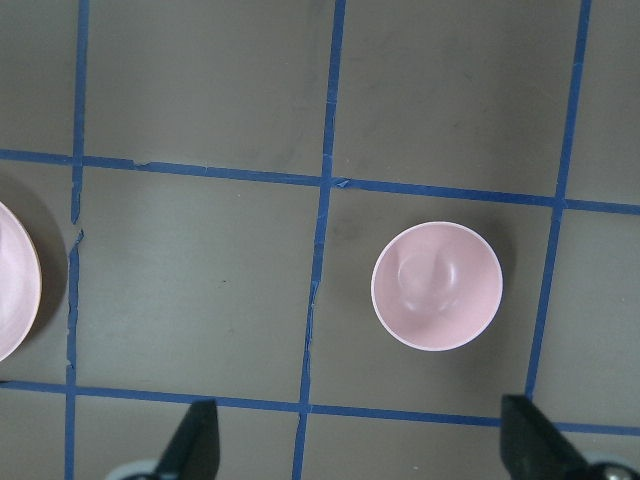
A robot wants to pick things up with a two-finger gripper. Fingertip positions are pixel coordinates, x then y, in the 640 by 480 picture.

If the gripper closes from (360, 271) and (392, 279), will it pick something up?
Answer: Yes

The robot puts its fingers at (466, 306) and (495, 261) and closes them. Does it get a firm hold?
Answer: No

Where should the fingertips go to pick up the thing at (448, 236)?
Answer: [[436, 304], [500, 323]]

